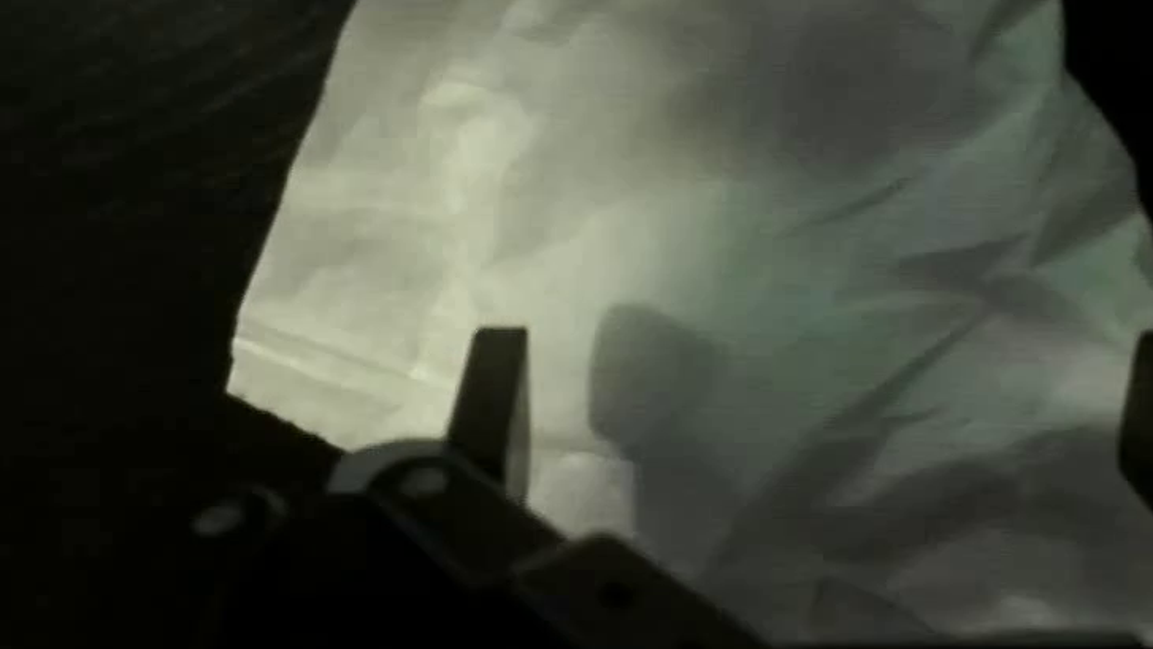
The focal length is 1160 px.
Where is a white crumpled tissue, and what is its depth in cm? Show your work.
Location: (722, 140)
Edge pixels: (301, 147), (1133, 172)
Span in the image = √((1133 - 301)² + (172 - 147)²) = 832 px
Physical span ≈ 12.6 cm
Distance from the camera = focal length × physical span / span in the image = 1160 × 12.6 / 832 = 17.6 cm
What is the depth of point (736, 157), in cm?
17.4
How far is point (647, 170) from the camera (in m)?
0.177
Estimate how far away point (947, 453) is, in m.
0.182
